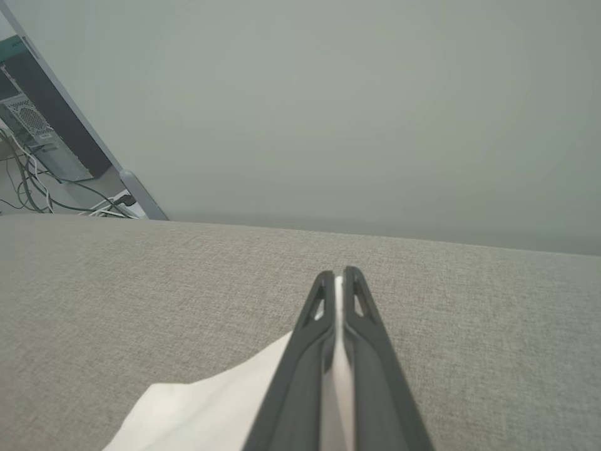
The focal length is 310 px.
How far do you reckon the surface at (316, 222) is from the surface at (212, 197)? 8.3 inches
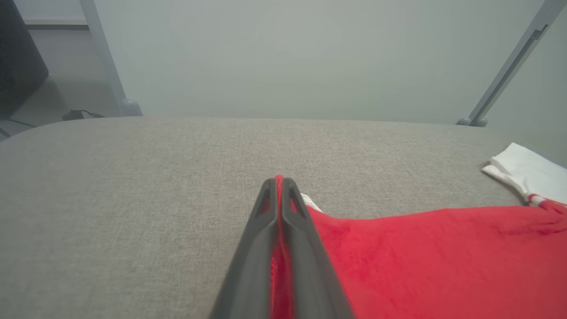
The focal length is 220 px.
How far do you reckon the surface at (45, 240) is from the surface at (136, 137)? 4.8 inches
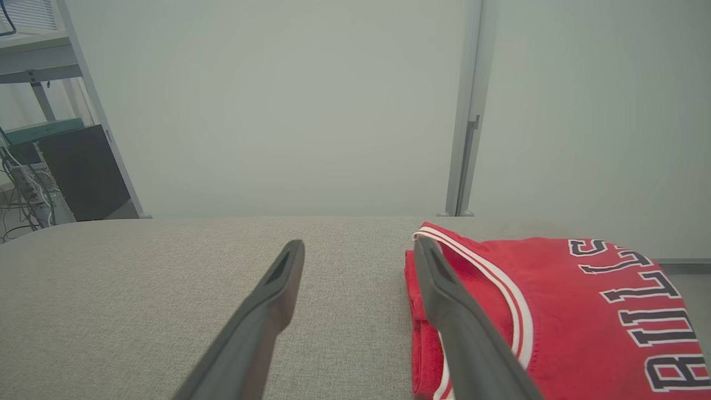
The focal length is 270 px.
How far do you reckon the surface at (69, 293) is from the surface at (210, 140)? 17.6 inches
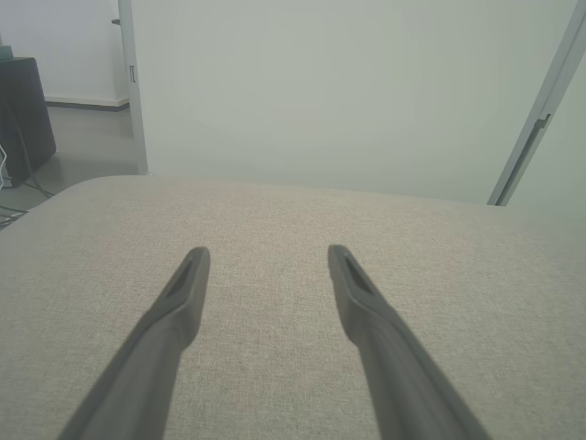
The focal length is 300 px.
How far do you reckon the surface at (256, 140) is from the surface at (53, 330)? 22.5 inches
